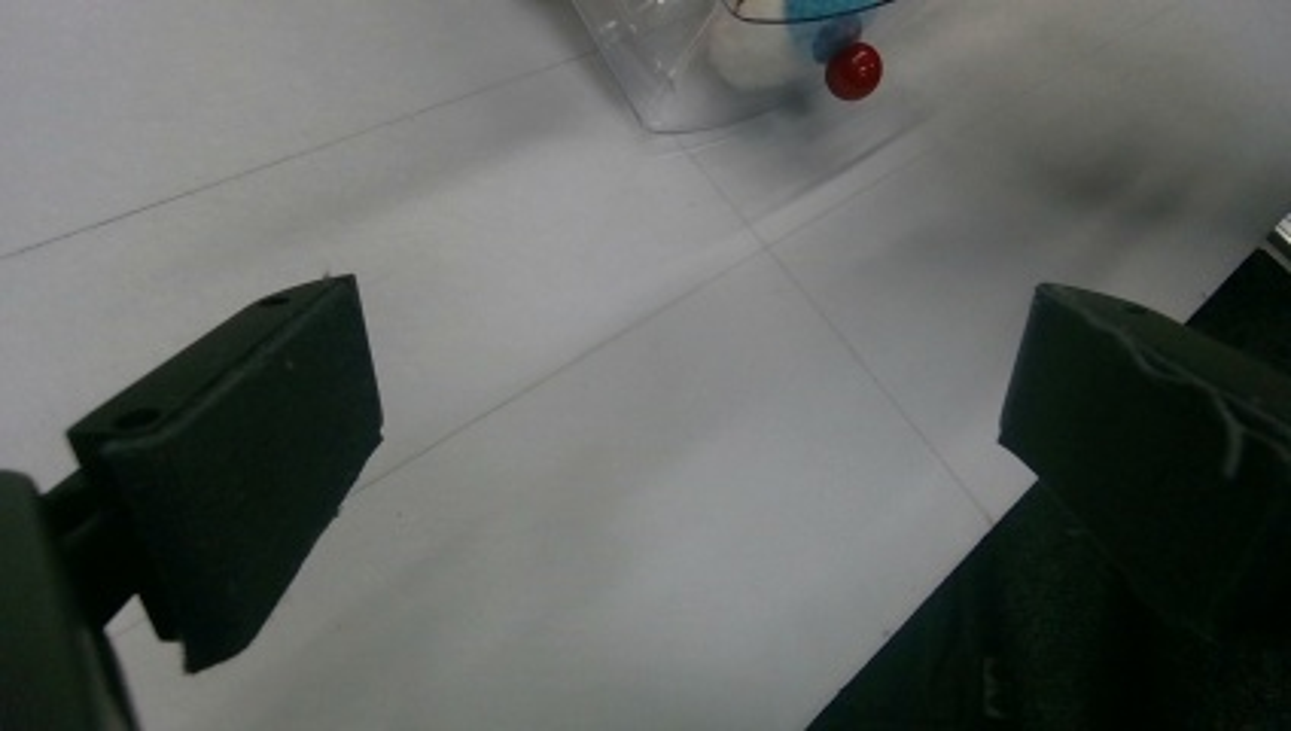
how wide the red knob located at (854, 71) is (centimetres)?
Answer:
Maybe 1.7 cm.
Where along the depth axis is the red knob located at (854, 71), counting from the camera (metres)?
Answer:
Looks like 0.201 m.
